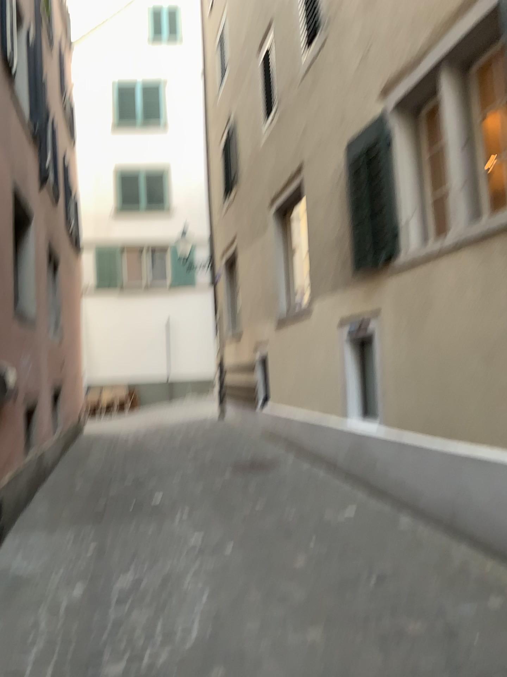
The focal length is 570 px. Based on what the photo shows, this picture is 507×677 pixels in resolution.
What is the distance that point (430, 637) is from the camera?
289 cm

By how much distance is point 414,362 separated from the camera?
4996mm

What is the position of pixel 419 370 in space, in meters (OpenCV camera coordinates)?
(1.44, 0.29, 4.92)

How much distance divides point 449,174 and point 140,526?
12.9 ft

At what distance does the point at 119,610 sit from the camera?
338 cm

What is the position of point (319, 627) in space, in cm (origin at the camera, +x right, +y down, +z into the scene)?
(35, 156, 305)

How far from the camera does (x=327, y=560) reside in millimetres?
3953

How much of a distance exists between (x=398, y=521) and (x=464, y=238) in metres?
2.36

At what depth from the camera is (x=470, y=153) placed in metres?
4.50

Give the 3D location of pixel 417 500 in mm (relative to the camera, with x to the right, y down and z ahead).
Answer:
(1403, 1406, 4887)

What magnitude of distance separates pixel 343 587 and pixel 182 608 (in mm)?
993

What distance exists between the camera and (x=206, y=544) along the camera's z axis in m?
4.42

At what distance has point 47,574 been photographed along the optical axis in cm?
396

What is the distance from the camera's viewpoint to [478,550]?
4.03 meters

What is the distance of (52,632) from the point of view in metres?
3.15
